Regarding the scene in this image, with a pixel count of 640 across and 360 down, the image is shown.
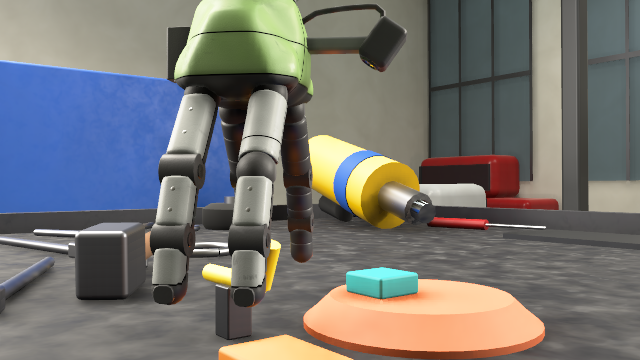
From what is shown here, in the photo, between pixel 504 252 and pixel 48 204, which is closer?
pixel 504 252

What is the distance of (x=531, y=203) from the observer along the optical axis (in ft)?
14.13

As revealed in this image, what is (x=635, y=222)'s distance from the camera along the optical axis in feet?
4.67

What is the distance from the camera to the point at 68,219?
1627 millimetres

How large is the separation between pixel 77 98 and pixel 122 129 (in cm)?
18.1

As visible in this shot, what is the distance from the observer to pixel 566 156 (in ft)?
11.38

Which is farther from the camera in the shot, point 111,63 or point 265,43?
point 111,63

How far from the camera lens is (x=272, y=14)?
30.4 centimetres

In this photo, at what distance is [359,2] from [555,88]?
1837 millimetres

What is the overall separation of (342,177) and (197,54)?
1418 mm

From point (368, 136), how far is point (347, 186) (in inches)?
138.49

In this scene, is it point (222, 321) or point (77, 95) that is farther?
point (77, 95)

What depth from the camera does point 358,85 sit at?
5.08 meters

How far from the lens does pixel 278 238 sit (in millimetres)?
1383

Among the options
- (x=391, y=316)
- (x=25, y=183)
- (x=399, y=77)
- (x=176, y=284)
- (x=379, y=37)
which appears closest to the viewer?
(x=176, y=284)

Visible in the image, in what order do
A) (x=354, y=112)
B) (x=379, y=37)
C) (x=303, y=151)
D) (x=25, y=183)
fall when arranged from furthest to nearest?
1. (x=354, y=112)
2. (x=25, y=183)
3. (x=303, y=151)
4. (x=379, y=37)

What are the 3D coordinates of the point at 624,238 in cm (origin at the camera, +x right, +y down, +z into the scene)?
(66.0, 12.7, 123.3)

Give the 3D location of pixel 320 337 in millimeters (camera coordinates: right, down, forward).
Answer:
(0, 133, 481)

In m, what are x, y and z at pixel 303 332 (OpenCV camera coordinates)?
(-0.015, 0.136, 0.507)

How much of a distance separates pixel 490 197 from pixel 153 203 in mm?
3296

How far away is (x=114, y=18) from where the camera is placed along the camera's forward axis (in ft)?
12.39

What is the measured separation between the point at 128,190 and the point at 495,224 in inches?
49.85

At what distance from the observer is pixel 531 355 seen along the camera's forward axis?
437 millimetres
